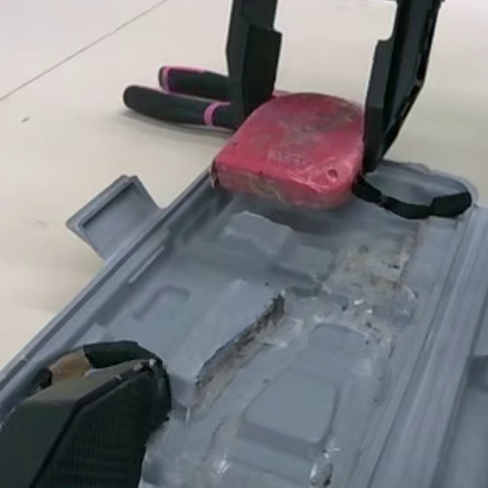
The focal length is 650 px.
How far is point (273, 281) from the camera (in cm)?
25.9
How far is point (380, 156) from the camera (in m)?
0.285
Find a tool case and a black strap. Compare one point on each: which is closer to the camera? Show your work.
Tool case: pixel (407, 384), depth ≈ 21.7 cm
Black strap: pixel (452, 204), depth ≈ 28.4 cm
Comparison: 21.7 < 28.4
Closer to the camera: tool case
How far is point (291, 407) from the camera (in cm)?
21.3
